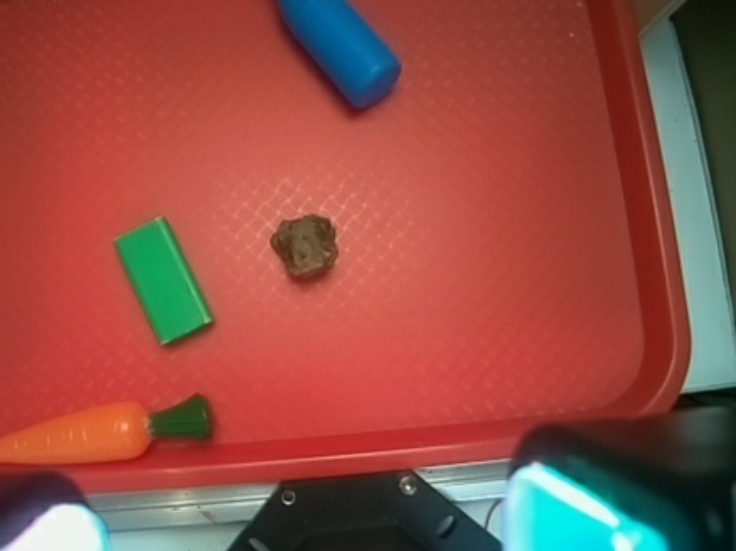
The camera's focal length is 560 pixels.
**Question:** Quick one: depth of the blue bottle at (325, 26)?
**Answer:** 312mm.

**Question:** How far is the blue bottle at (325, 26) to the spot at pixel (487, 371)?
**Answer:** 212mm.

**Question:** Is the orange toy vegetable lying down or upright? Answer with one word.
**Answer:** Lying

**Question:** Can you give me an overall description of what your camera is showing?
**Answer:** I see a red, textured tray with a few separate items on it: a blue cylindrical object at the top, a green rectangular block, a small lumpy brown object near the middle, and an orange toy carrot with a green top at the lower left. Dark parts that look like my gripper, with bright cyan and white areas, show along the bottom edge.

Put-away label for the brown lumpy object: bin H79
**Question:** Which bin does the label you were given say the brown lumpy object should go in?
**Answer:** Bin H79

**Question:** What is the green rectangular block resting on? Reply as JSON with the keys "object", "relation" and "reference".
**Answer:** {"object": "green rectangular block", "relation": "on", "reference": "red tray"}

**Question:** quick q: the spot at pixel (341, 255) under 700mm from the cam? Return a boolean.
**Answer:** True

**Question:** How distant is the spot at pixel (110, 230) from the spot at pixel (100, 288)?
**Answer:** 34mm.

